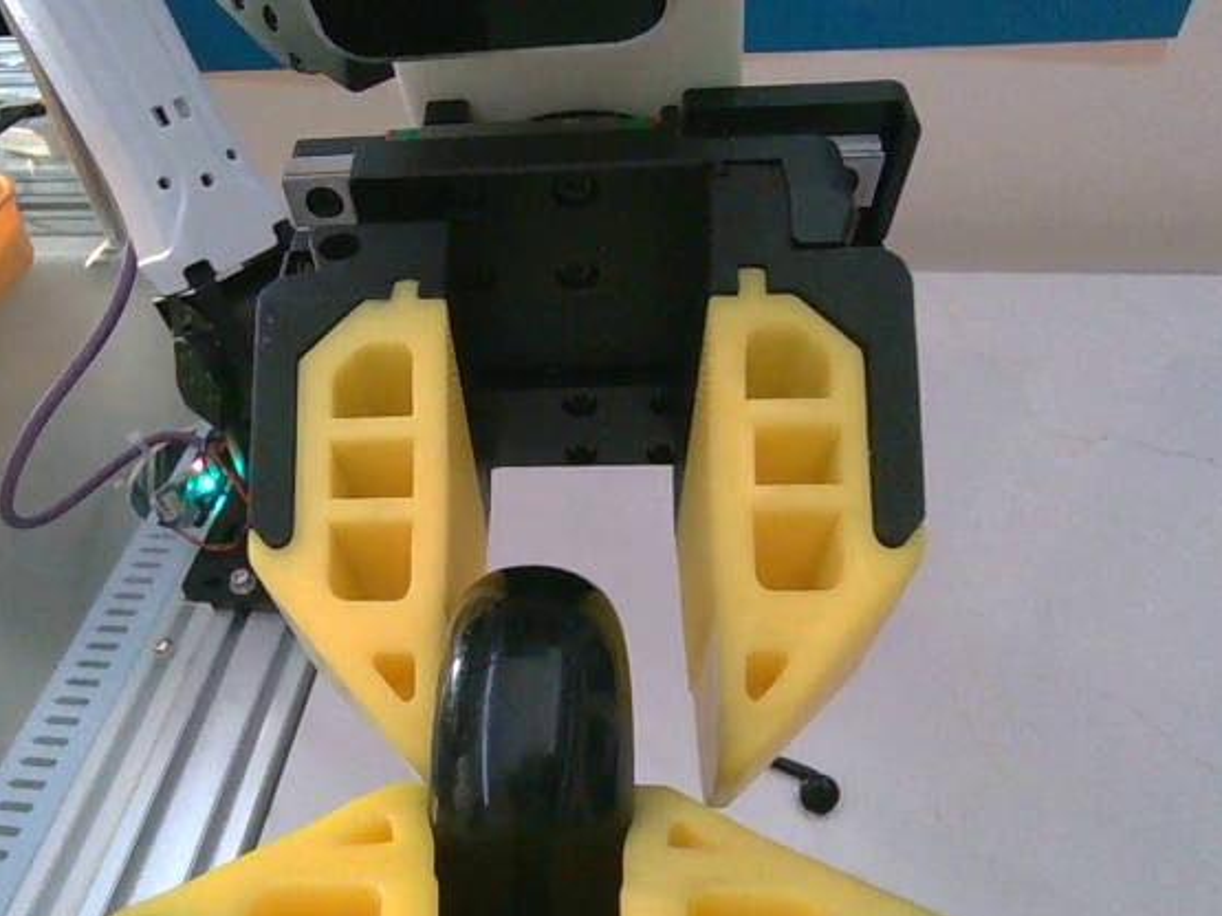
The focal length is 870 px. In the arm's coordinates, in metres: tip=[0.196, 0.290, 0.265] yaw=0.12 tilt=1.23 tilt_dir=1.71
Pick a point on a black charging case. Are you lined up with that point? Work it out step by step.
Black charging case: at (527, 705)
Spot straight below the gripper: (534, 837)
Error right in the image ~ 0.000 m
Error up in the image ~ 0.003 m
Image right, in the arm's axes = (cos(yaw), sin(yaw)) = (cos(0.12), sin(0.12)) = (0.993, 0.120)
Image up, in the arm's axes = (-sin(yaw), cos(yaw)) = (-0.120, 0.993)
Move = error right * image right + error up * image up = 0.000 * (0.993, 0.120) + 0.003 * (-0.120, 0.993) = (0.000, 0.003) m
Goal = tip + move = (0.196, 0.290) + (0.000, 0.003) = (0.196, 0.293) m
Length of the move = sqrt(0.000**2 + 0.003**2) = 0.003 m
Lined up (within 0.02 m)? 0.003 < 0.02, so yes
